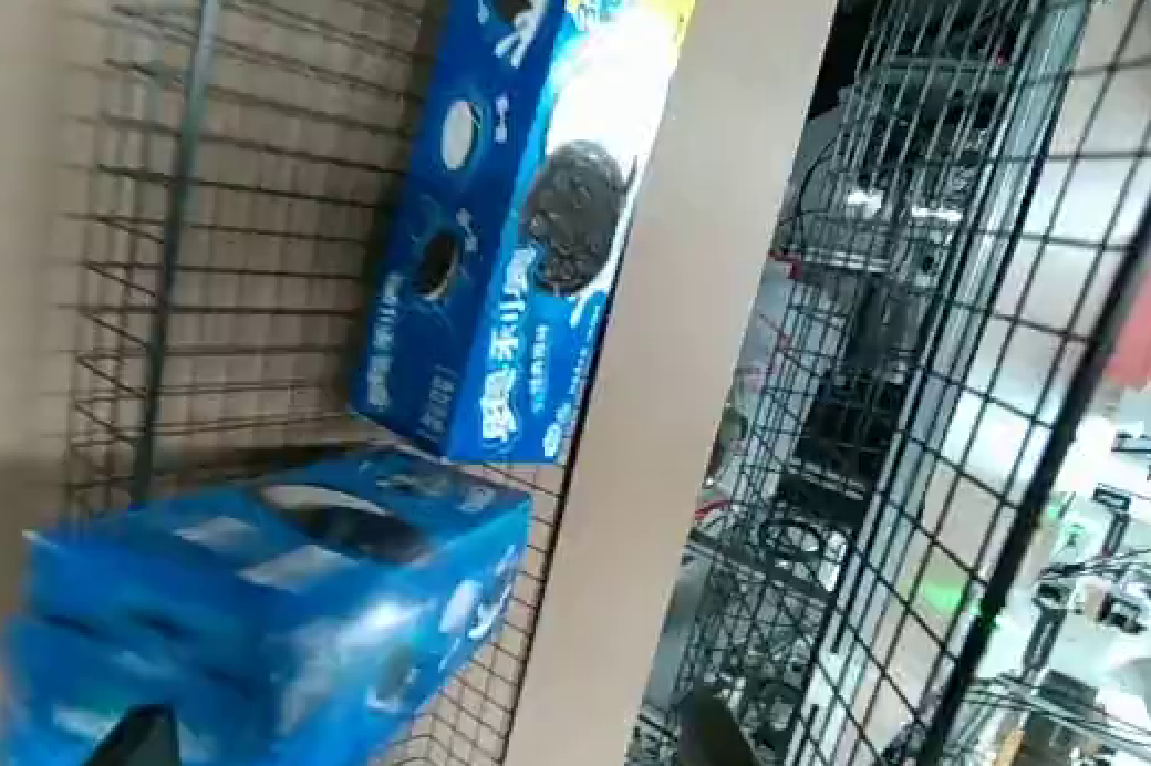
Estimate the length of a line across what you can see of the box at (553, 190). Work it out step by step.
Physical span ≈ 7.5 cm
Endpoints: (415, 151), (630, 212)
Span in the image = √((630 - 415)² + (212 - 151)²) = 223 px
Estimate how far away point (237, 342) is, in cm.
27.4
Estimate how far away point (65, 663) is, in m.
0.17
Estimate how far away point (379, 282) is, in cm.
29.5
